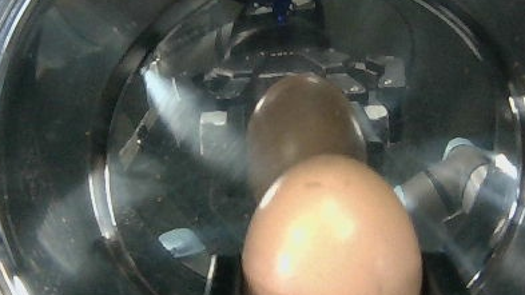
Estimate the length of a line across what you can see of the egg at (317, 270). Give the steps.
Physical span ≈ 3.9 cm
Edges: (243, 270), (421, 270)
Span in the image = 421 - 243 = 178 px
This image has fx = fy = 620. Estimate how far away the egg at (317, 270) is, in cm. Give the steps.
Distance = focal length × physical span / span in the image = 620 × 3.9 / 178 = 13.6 cm
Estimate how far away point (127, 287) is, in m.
0.195
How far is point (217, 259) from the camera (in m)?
0.152
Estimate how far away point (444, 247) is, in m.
0.207
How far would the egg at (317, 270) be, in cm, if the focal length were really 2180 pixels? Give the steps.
Distance = focal length × physical span / span in the image = 2180 × 3.9 / 178 = 47.8 cm
